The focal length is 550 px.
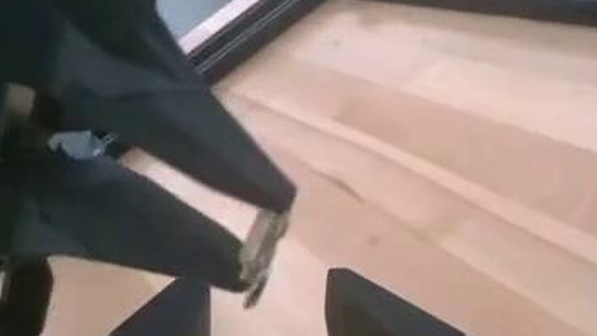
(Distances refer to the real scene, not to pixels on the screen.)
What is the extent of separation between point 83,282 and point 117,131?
347 millimetres

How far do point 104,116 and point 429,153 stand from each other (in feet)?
0.917

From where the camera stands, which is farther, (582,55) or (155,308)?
(582,55)

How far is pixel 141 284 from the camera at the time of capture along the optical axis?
1.267 feet

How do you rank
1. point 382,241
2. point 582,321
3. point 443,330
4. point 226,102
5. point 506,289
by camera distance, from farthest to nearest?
point 226,102, point 382,241, point 506,289, point 582,321, point 443,330

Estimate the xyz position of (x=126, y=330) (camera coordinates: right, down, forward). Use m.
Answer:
(-0.023, 0.021, 0.070)

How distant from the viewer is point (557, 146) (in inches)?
12.80

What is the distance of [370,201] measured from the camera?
353 mm

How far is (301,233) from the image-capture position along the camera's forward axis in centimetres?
35.7

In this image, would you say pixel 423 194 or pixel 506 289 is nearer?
pixel 506 289

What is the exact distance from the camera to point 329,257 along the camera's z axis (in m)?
0.331

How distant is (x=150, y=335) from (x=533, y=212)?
26.6cm

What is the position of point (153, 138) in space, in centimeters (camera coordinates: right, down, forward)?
(-3.0, -0.6, 11.2)

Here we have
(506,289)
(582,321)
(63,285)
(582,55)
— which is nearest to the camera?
(582,321)

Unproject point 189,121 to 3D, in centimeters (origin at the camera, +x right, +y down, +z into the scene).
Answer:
(-2.3, -1.0, 11.4)

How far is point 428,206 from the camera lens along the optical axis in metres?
0.331

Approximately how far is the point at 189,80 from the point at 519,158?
0.824 feet

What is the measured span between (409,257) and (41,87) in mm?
233

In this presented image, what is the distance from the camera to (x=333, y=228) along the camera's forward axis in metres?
0.348

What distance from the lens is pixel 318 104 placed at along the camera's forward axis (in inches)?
18.42

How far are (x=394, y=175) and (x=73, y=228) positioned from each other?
266mm

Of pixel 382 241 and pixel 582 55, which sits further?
pixel 582 55

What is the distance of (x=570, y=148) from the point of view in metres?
0.320
